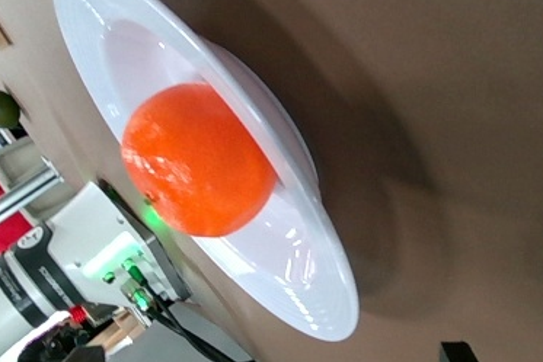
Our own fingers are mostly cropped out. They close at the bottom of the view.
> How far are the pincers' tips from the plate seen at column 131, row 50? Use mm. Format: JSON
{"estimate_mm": 181}
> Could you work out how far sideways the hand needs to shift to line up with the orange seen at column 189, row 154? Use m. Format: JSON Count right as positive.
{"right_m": -0.040}
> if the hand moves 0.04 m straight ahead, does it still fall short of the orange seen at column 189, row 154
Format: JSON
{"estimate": true}
